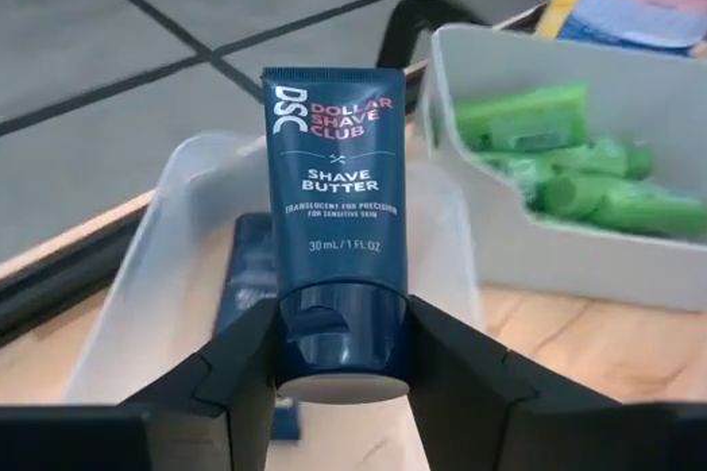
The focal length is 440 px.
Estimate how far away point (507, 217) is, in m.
0.19
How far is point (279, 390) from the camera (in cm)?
9.1
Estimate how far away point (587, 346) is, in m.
0.22
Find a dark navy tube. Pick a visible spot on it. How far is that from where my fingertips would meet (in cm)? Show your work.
Where the fingertips would meet: pixel (341, 310), depth: about 11.0 cm
Dark navy tube: pixel (335, 115), depth: about 11.7 cm
Ahead = object depth - fingertip depth = 11.7 - 11.0 = 0.7 cm
Right of the fingertips: about -0.1 cm
Down from the fingertips: about -5.1 cm
Straight-line distance = sqrt(ahead^2 + right^2 + down^2) = sqrt(0.7^2 + (-0.1)^2 + (-5.1)^2) = 5.1 cm
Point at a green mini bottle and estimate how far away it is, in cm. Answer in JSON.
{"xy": [629, 207], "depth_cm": 23.7}
